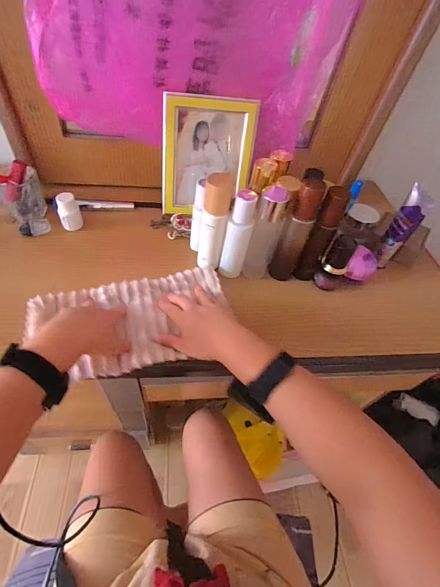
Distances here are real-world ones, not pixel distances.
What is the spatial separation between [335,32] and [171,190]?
1.212ft

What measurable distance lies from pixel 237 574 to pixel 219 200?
19.26 inches

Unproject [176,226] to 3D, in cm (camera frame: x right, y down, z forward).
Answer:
(-8.5, -13.2, 58.8)

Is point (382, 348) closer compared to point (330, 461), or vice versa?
point (330, 461)

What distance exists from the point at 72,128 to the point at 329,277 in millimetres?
546

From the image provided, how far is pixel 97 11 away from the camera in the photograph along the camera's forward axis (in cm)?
40.6

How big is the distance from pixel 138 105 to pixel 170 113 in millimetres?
57

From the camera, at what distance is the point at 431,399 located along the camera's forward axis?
3.305ft

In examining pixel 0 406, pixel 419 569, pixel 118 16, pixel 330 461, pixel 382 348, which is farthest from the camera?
pixel 382 348

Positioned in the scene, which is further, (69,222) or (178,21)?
(69,222)

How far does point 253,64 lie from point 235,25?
60mm

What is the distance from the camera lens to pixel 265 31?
467 millimetres

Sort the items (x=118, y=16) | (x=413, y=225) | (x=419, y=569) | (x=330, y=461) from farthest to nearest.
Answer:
(x=413, y=225), (x=118, y=16), (x=330, y=461), (x=419, y=569)

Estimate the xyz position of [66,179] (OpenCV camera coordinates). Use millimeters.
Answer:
(-315, -234, 606)

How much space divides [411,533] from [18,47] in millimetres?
743

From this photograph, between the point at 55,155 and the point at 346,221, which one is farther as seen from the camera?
the point at 346,221

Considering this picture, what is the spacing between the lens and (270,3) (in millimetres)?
442

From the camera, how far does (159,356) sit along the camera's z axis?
0.432 meters

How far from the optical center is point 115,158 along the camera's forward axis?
614 millimetres

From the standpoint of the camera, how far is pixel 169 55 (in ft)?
1.567

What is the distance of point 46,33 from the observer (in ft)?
1.241

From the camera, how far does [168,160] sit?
22.39 inches

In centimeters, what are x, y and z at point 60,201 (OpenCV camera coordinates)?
(-28.7, -16.6, 53.3)
